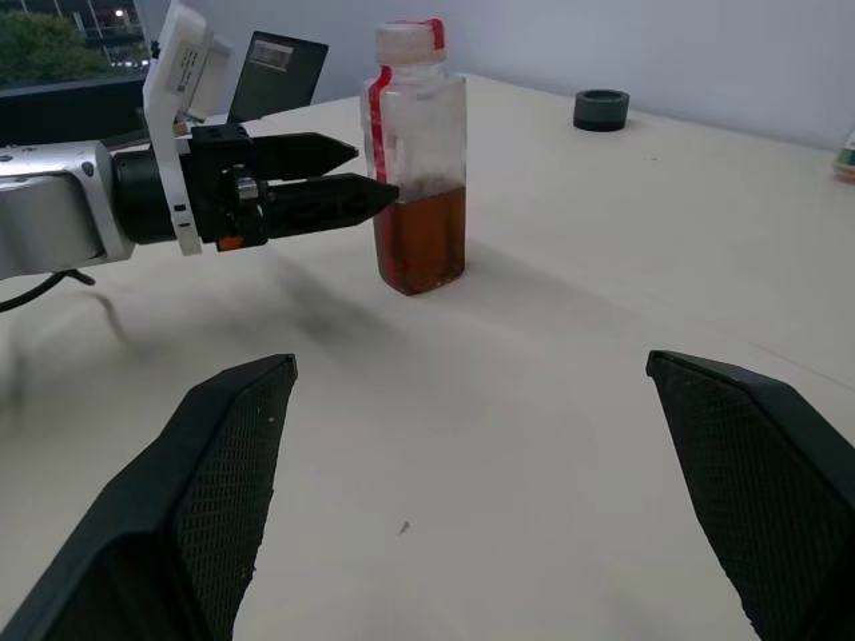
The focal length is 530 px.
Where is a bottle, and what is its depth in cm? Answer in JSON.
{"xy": [414, 106], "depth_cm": 30.6}
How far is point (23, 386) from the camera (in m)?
0.32
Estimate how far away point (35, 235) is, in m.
0.26
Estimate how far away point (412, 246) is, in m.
0.35
